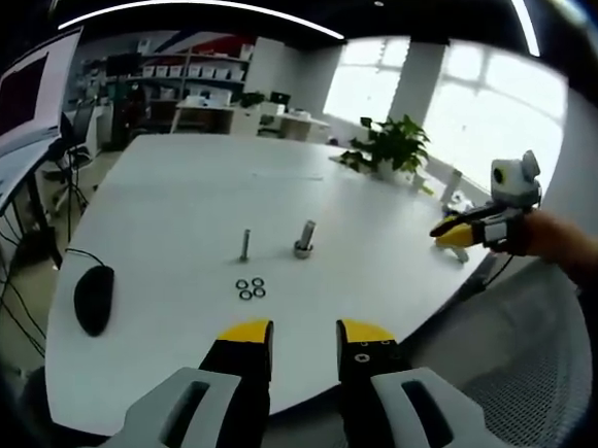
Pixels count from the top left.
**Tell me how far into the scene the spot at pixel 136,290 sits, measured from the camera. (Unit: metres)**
~0.235 metres

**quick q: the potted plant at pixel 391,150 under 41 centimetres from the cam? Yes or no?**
No

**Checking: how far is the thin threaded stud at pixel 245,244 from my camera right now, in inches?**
~13.1 inches

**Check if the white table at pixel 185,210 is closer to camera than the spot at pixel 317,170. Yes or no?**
Yes

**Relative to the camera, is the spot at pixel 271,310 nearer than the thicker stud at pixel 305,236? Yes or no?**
Yes

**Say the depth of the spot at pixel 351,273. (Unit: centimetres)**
~38.9 centimetres

